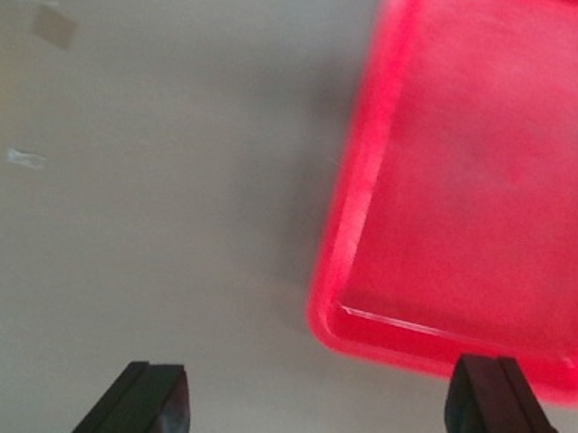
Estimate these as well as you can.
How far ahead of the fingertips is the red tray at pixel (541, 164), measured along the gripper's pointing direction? 0.31 metres.
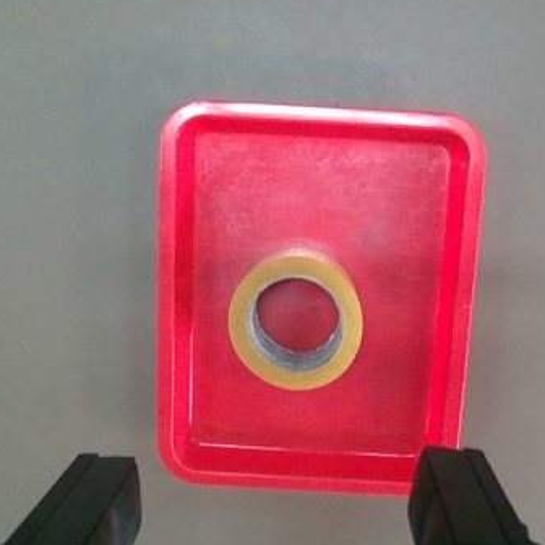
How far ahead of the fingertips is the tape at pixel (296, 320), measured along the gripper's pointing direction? 0.40 metres.
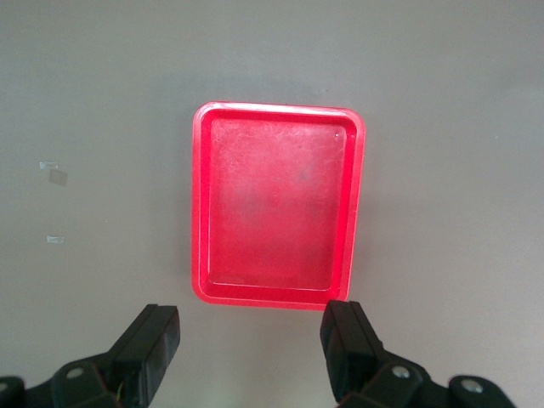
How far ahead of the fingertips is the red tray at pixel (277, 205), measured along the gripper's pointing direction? 0.39 metres.
